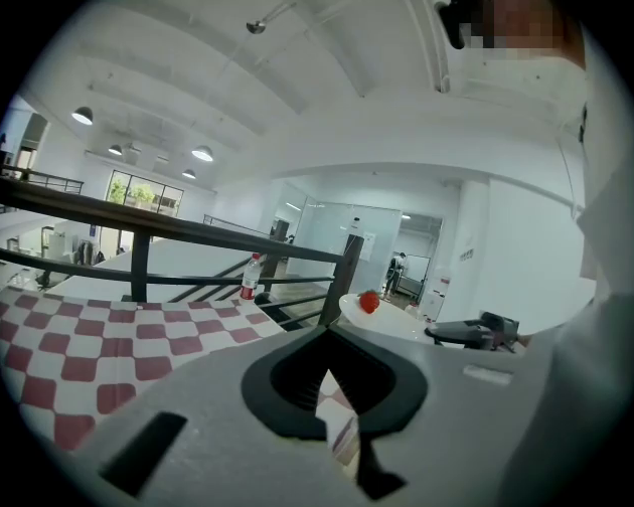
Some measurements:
Is point (443, 151) nearer to the camera than point (321, 185), or the other way round?
Closer: point (443, 151)
Determine whether point (360, 152) is located at a distance greater than 4 metres from the camera. Reply YES or NO.
NO
Point (189, 287) or point (285, 124), which one's closer?
Point (189, 287) is closer to the camera.
What's the range from the camera to point (206, 210)?
Its depth is about 5.56 metres.
